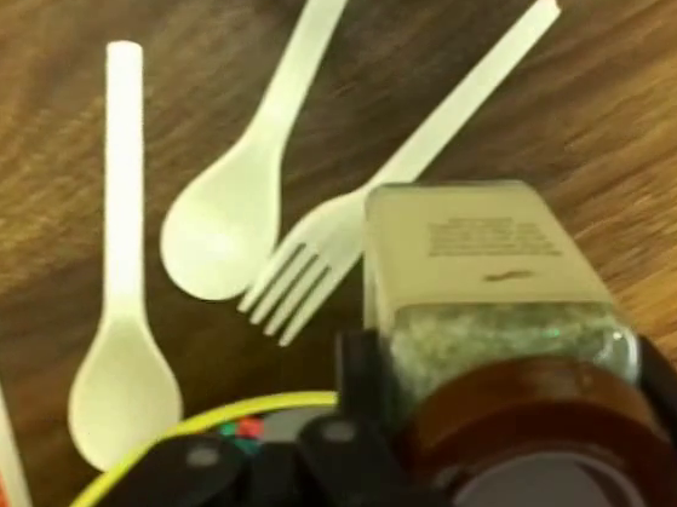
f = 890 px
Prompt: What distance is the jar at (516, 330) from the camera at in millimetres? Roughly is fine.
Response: 143 millimeters

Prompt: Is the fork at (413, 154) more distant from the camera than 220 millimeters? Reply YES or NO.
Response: YES

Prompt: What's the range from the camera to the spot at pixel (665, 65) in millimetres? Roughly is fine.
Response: 324 millimeters

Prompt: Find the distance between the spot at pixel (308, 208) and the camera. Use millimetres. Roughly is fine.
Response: 312 millimeters

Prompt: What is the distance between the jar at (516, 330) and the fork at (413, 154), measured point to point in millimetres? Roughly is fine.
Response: 176 millimeters

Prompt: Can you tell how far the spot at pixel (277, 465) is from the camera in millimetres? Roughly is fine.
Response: 123 millimeters

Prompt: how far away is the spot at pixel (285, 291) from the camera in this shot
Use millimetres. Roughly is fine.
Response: 314 millimeters

